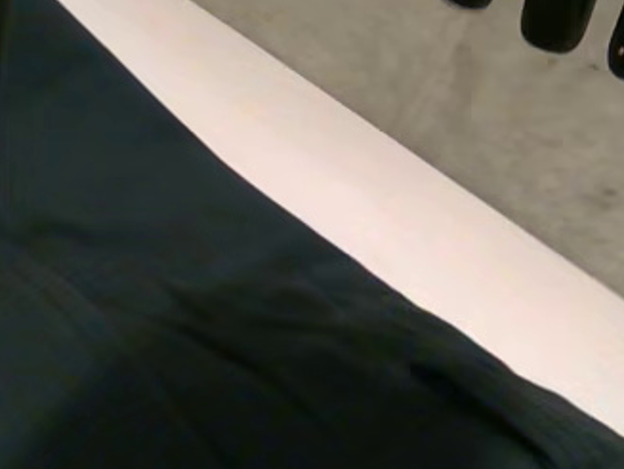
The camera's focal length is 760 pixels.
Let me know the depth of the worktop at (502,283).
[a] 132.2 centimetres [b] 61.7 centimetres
b
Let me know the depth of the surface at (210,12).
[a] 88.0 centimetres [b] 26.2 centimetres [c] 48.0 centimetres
a
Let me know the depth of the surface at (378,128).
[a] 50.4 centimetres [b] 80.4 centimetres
b
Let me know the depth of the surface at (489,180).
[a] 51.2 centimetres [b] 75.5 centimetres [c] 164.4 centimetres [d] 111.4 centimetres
b
